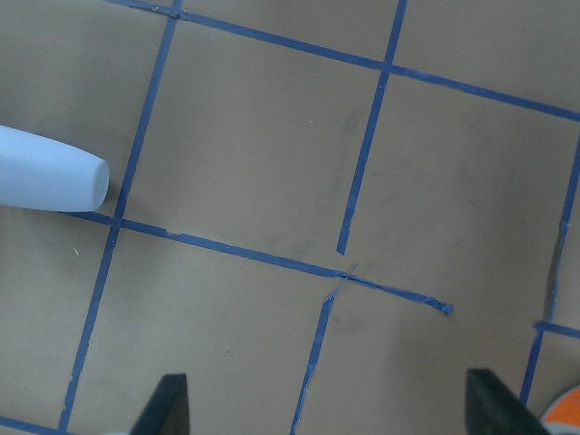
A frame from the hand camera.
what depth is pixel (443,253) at 0.496 metres
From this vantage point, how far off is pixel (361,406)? 0.490 metres
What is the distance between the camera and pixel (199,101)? 0.492 metres
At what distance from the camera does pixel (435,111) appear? 0.499 metres
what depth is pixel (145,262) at 0.486 metres
